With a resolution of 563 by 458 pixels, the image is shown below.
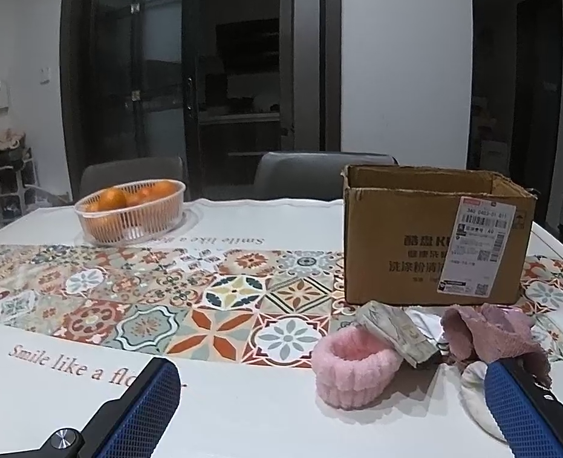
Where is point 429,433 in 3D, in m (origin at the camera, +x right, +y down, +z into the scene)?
(0.119, 0.171, 0.259)

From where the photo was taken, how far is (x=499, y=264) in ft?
1.314

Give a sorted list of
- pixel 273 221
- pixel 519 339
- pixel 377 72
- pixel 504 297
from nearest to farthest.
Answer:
pixel 519 339, pixel 504 297, pixel 273 221, pixel 377 72

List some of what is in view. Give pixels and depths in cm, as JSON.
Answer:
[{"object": "pale crumpled packet", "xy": [400, 332], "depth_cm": 29.7}, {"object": "patterned runner", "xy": [143, 304], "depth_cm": 48.8}, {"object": "fluffy pink headband", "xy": [350, 376], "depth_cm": 27.9}]

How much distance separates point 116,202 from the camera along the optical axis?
0.747 metres

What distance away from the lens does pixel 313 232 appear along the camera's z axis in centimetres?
70.7

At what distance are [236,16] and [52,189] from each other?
2518mm

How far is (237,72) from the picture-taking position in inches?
146.20

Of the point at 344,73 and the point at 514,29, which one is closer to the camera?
the point at 344,73

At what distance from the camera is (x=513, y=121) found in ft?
10.047

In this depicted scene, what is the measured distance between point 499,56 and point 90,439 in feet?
14.104

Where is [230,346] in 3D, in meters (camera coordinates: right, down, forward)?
(-0.059, 0.128, 0.396)

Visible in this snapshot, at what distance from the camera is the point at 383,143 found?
1.598 metres

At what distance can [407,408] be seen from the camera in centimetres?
28.9

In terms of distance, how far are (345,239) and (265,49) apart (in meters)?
3.613

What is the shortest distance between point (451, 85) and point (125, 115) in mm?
1683

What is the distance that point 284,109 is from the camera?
6.182ft

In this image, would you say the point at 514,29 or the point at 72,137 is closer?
the point at 72,137
